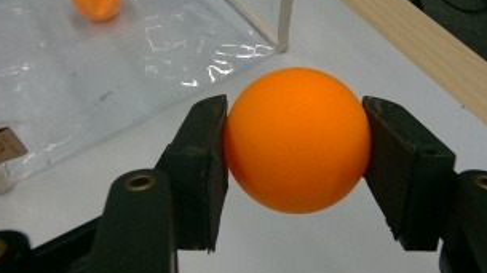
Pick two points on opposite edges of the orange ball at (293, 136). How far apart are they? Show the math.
Actual size ≈ 3.3 cm
Endpoints: (246, 89), (349, 191)
Size in the image = √((349 - 246)² + (191 - 89)²) = 145 px
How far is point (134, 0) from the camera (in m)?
0.344
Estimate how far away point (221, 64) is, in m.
0.311
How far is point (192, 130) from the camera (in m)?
0.071
